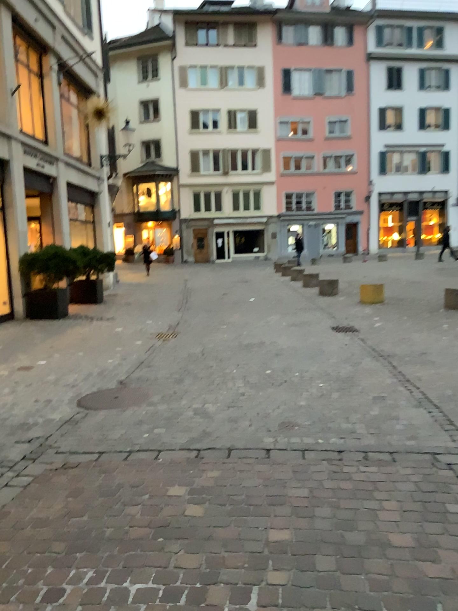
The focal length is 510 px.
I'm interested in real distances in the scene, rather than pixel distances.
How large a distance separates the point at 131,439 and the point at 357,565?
1954 mm

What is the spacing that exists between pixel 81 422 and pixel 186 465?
50.9 inches

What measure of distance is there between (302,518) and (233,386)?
2.34 metres

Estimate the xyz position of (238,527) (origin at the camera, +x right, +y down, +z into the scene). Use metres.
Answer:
(0.05, 1.08, 2.38)

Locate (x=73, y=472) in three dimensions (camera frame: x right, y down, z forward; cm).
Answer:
(-94, 106, 309)

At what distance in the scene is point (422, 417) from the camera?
377 centimetres

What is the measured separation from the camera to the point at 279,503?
8.50ft

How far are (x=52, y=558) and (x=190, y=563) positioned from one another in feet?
2.07

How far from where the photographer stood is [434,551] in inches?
85.4

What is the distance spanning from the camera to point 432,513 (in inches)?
96.8

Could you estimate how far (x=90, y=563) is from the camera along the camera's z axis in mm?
2184

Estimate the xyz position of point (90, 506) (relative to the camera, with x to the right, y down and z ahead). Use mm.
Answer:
(-726, 1095, 2674)

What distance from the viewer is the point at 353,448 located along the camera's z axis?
10.6 ft

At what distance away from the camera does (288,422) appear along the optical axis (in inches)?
147

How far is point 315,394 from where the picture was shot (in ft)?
14.5

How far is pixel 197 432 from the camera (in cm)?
365
